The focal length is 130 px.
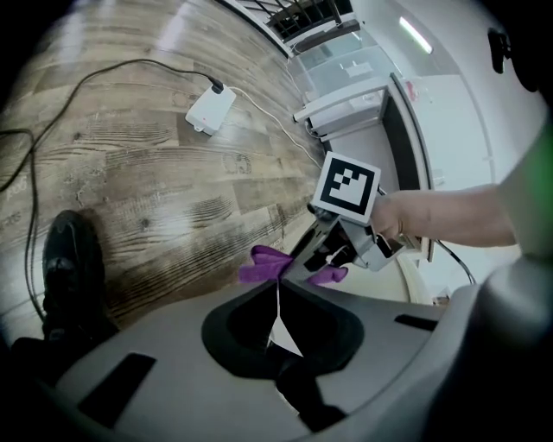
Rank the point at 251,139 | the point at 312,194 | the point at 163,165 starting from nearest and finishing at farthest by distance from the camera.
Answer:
the point at 163,165
the point at 251,139
the point at 312,194

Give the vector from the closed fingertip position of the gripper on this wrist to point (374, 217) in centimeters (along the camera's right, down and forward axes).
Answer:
(11.1, -5.2, 2.6)

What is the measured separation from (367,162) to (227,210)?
1532mm

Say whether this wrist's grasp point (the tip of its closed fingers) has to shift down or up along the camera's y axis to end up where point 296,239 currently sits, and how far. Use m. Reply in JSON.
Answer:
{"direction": "down", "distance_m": 0.055}

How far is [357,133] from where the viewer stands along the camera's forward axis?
116.2 cm

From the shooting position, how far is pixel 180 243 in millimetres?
225

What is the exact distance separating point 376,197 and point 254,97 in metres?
0.661

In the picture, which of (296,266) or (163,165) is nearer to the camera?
(296,266)

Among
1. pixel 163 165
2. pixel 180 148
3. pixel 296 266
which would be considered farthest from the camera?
pixel 180 148

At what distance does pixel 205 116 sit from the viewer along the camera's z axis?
0.260 meters

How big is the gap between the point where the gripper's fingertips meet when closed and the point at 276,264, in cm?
8.4

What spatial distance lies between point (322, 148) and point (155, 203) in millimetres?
1580

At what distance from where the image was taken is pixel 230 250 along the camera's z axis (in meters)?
0.316

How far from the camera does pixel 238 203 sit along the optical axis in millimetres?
355

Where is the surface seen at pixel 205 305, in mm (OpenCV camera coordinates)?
(-40, 51, 60)

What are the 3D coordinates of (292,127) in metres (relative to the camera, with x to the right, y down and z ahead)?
(0.108, -0.584, 0.758)

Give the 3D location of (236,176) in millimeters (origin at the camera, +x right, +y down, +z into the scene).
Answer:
(-115, -115, 362)

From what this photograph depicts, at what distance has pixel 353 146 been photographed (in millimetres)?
1229

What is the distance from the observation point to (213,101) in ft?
0.916

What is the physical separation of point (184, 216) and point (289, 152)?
0.592 metres

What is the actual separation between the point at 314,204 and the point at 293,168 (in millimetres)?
580

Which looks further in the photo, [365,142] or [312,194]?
[365,142]

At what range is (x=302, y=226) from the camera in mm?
654

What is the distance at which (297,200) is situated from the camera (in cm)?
64.5

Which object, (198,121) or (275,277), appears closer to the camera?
(275,277)

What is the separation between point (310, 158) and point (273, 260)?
0.933 meters

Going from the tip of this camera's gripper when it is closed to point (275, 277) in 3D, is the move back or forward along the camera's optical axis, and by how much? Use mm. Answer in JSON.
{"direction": "forward", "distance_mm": 77}
